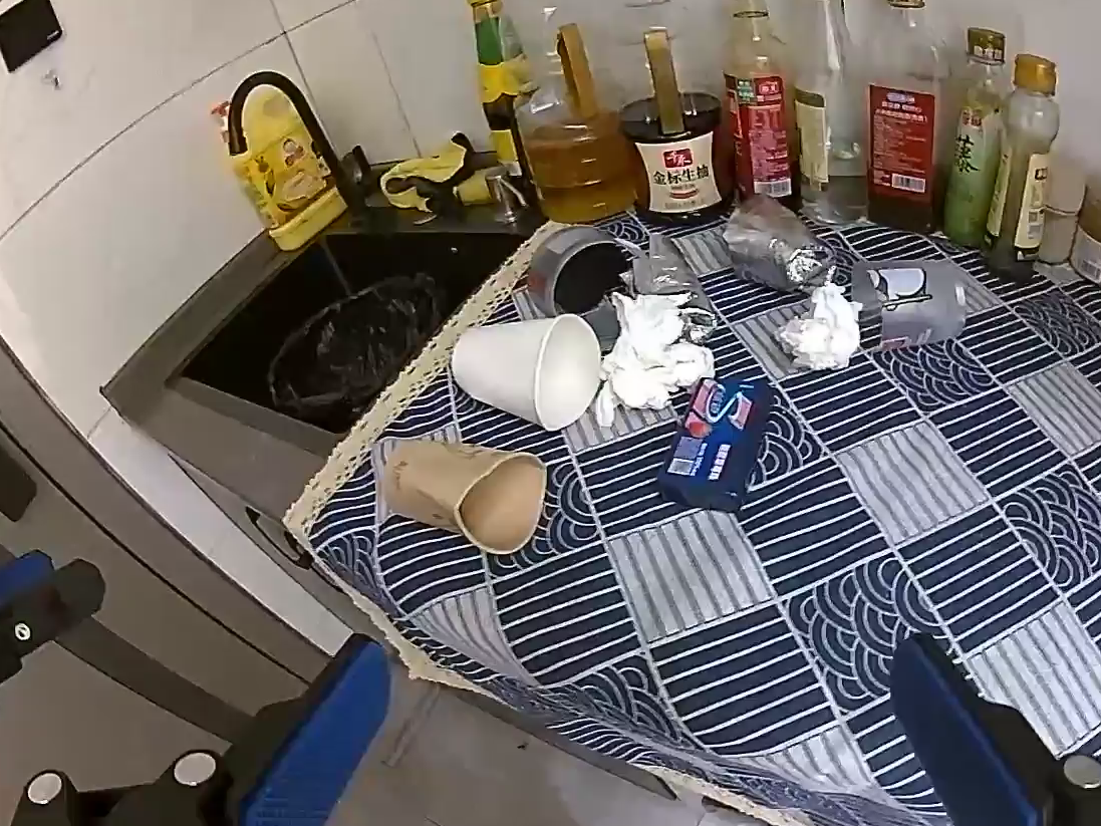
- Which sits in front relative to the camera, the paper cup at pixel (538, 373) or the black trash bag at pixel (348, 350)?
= paper cup
